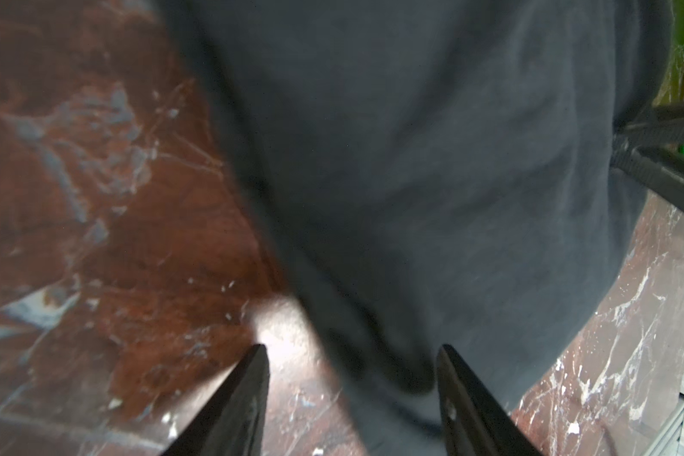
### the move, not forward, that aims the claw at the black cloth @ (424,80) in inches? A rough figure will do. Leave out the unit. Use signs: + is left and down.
(-1, -3)

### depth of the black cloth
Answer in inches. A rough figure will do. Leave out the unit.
4

